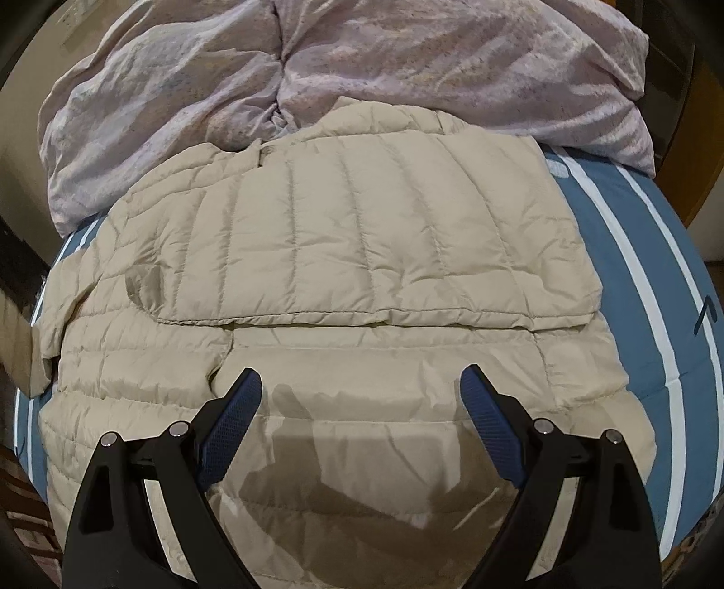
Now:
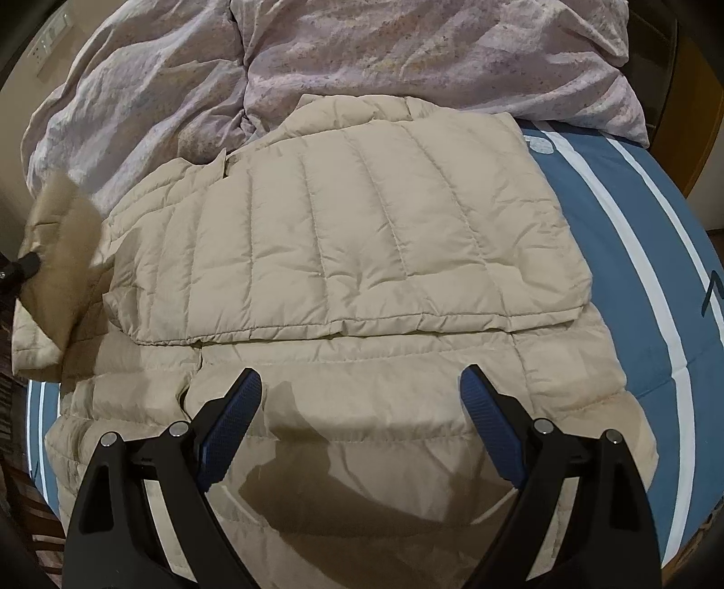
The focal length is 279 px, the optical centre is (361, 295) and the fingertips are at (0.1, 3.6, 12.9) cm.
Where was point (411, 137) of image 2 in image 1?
[446, 149]
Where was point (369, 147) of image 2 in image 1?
[407, 154]
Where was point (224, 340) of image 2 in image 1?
[263, 323]
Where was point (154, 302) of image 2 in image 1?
[183, 280]
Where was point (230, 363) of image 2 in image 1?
[266, 347]
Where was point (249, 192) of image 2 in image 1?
[290, 183]
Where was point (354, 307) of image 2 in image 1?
[399, 299]
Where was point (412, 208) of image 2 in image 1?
[451, 216]
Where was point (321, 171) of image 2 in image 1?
[363, 171]
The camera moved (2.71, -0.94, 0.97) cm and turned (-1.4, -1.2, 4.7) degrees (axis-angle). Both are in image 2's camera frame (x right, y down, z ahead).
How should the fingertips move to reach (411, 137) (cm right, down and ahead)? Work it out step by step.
Same point in image 1: (446, 149)
Lens distortion: too large to triangulate
Depth by eye ≈ 19.4 cm
Right of the camera ≈ 4.0 cm
Down from the camera ≈ -12.5 cm
Offset = (right, down, depth) - fingertips = (4.0, -12.5, 19.4) - (0.1, 3.6, 12.9) = (3.9, -16.1, 6.5) cm
Would closing now pinch that exact spot? no
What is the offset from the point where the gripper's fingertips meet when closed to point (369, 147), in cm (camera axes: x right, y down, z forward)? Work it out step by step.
Same point in image 1: (407, 154)
Lens distortion: too large to triangulate
Depth by eye ≈ 19.5 cm
Right of the camera ≈ 0.6 cm
Down from the camera ≈ -11.4 cm
Offset = (right, down, depth) - fingertips = (0.6, -11.4, 19.5) - (0.1, 3.6, 12.9) = (0.5, -15.0, 6.6) cm
Would closing now pinch that exact spot? no
